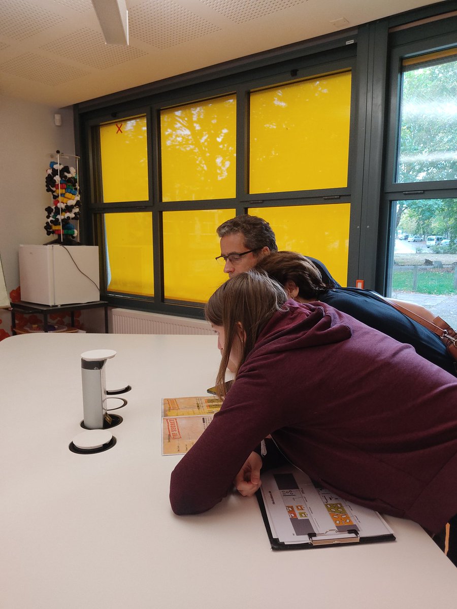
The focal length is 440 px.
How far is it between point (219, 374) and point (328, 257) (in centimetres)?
224

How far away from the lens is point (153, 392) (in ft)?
5.16

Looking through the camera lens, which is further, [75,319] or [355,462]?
[75,319]

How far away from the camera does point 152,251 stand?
407cm

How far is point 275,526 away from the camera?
0.85m

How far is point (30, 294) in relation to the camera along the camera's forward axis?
12.8 ft

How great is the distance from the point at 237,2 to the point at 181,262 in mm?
2062

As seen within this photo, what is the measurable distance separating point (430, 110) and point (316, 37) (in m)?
0.90

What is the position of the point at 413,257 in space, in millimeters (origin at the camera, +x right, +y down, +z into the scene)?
(1183, -303, 2795)

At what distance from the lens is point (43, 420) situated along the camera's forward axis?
133 cm

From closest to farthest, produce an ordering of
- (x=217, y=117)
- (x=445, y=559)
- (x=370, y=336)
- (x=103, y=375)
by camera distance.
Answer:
(x=445, y=559)
(x=370, y=336)
(x=103, y=375)
(x=217, y=117)

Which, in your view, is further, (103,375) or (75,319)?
(75,319)

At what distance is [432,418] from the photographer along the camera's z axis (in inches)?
32.7

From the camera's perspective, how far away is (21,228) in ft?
13.4

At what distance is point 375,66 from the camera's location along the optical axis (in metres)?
2.66

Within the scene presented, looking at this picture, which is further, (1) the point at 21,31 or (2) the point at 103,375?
(1) the point at 21,31

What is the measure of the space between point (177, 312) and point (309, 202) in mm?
1530

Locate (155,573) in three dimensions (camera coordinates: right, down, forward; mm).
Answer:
(-124, 454, 739)

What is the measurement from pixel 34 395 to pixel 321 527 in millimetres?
1122

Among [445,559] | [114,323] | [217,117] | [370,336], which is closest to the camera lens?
[445,559]

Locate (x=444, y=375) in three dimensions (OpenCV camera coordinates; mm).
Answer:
(441, 145, 896)

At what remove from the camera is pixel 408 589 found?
0.70 m

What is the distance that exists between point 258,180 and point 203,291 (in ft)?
3.45
